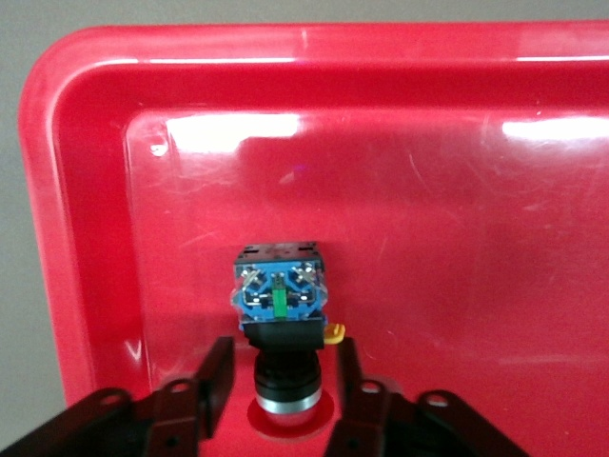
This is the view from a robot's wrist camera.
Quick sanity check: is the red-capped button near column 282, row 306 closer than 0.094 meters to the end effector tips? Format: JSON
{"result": true}

